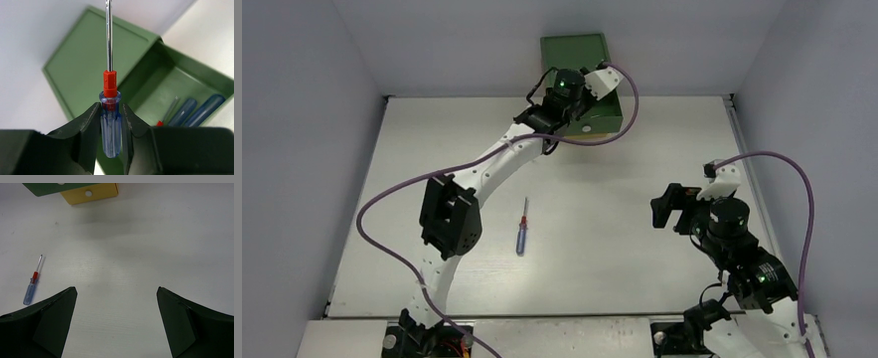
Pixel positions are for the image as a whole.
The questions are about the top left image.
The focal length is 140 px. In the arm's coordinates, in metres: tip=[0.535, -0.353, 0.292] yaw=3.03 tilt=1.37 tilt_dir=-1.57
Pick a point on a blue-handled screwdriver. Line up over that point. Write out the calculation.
Blue-handled screwdriver: pixel (110, 136)
Spot straight below the gripper: (110, 105)
Gap right in the picture ≈ -0.004 m
Gap up in the picture ≈ -0.030 m
Picture right, in the arm's axes = (cos(yaw), sin(yaw)) = (cos(3.03), sin(3.03)) = (-0.994, 0.111)
Picture up, in the arm's axes = (-sin(yaw), cos(yaw)) = (-0.111, -0.994)
Move = gap right * picture right + gap up * picture up = -0.004 * (-0.994, 0.111) + (-0.030) * (-0.111, -0.994) = (0.007, 0.029) m
New position = tip + move = (0.535, -0.353) + (0.007, 0.029) = (0.542, -0.324) m
Distance to move = sqrt(0.007^2 + 0.029^2) = 0.030 m
Lined up before the move (within 0.02 m)? 0.030 >= 0.02, so no
